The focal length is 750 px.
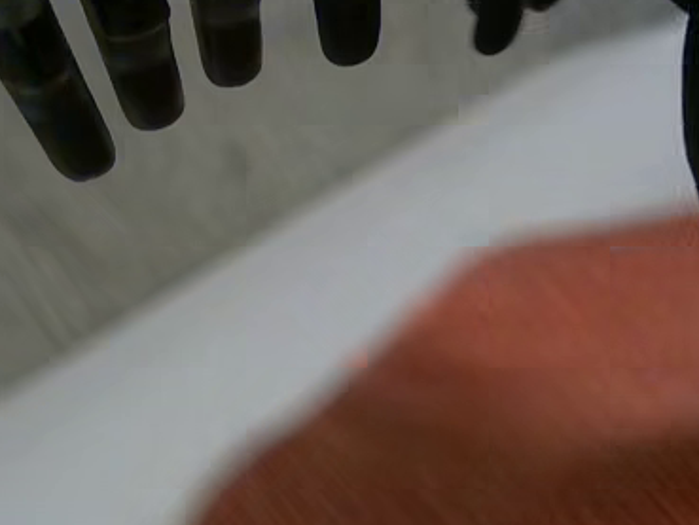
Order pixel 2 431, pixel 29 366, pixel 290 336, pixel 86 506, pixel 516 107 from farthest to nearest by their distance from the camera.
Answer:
pixel 516 107 > pixel 29 366 > pixel 2 431 > pixel 290 336 > pixel 86 506

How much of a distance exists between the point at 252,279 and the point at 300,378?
9.06 inches

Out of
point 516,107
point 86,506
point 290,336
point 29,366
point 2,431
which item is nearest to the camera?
point 86,506

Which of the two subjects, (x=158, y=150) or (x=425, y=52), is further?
(x=425, y=52)

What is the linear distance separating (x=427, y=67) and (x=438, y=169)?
21.4 cm

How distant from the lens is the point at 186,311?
58.1cm

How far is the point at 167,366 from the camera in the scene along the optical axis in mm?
473

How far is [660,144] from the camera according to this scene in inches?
17.76

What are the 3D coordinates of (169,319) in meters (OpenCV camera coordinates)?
(-0.141, 0.045, 0.587)

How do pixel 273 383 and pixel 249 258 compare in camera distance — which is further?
pixel 249 258

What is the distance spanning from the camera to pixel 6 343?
60.1cm

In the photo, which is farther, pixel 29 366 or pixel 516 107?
pixel 516 107

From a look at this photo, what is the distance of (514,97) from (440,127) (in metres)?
0.084

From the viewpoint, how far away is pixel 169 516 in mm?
293

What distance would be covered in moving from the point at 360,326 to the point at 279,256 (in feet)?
0.771

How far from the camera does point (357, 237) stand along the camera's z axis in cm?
55.8

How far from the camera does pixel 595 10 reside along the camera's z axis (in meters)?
0.955

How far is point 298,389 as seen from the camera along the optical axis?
1.158 feet

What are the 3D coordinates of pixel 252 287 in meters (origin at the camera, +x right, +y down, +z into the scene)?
(-0.072, 0.019, 0.559)

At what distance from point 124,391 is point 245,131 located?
1.041 feet

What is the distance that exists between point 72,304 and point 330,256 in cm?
23.9

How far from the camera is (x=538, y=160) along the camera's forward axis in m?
0.532

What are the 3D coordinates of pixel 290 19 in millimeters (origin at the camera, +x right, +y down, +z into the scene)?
(-55, -227, 729)
